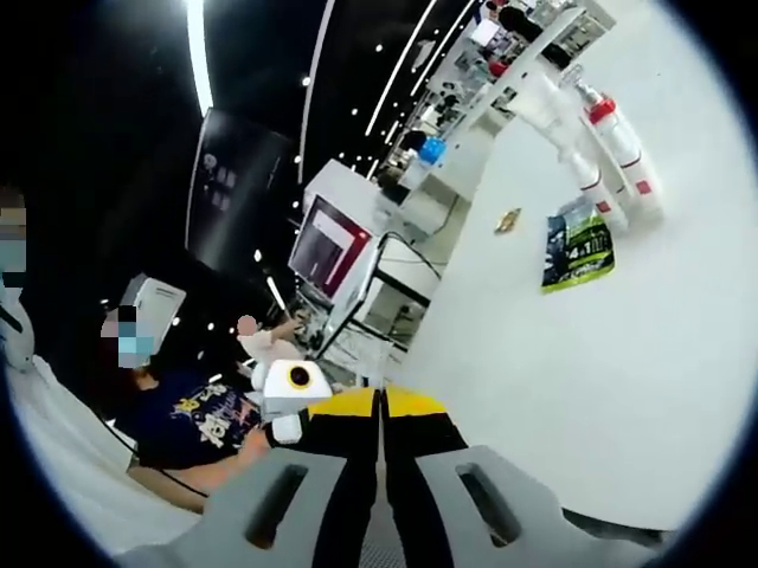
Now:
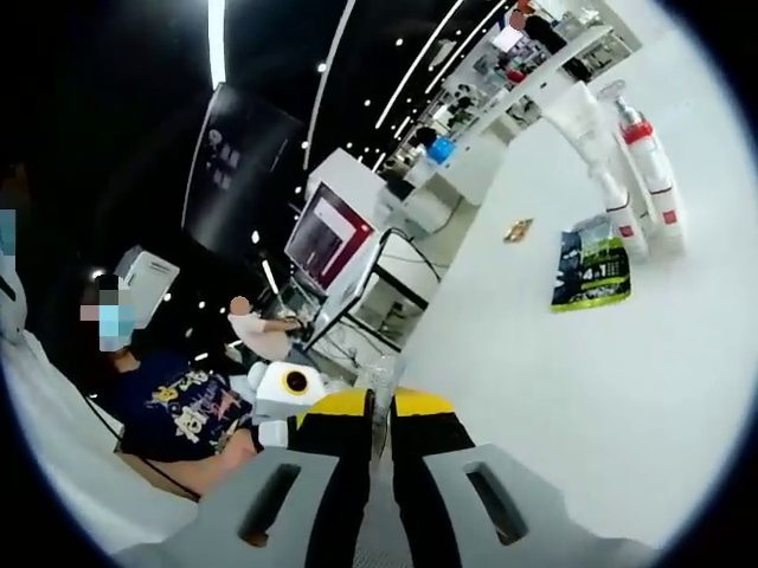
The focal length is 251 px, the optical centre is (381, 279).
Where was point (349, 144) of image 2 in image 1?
[342, 155]
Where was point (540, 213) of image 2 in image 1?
[527, 202]
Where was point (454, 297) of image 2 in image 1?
[452, 293]
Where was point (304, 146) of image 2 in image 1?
[297, 160]
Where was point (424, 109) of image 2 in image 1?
[411, 112]
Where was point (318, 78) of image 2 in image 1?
[303, 92]
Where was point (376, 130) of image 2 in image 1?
[366, 138]
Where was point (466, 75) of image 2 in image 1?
[448, 73]
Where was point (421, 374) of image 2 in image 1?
[427, 368]
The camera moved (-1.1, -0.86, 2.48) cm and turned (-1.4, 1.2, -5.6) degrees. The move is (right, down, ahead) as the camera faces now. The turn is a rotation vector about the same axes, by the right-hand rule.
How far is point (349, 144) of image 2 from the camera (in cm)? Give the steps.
Same point in image 1: (342, 155)
Lens distortion: too large to triangulate
Estimated depth ≈ 484.9 cm
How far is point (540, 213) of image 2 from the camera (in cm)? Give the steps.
Same point in image 1: (527, 202)
Lens distortion: too large to triangulate
Estimated depth ≈ 41.6 cm
